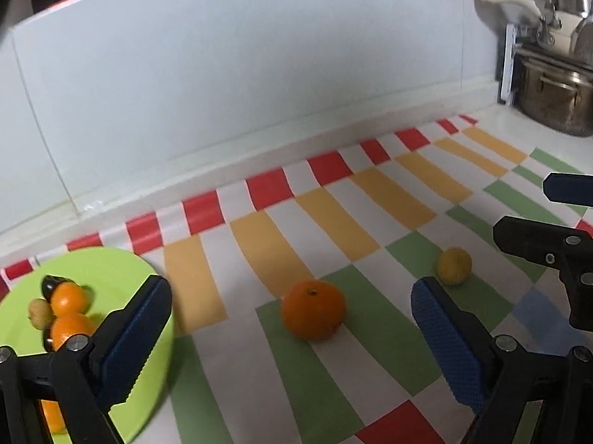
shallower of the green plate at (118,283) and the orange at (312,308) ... orange
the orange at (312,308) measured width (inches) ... 1.6
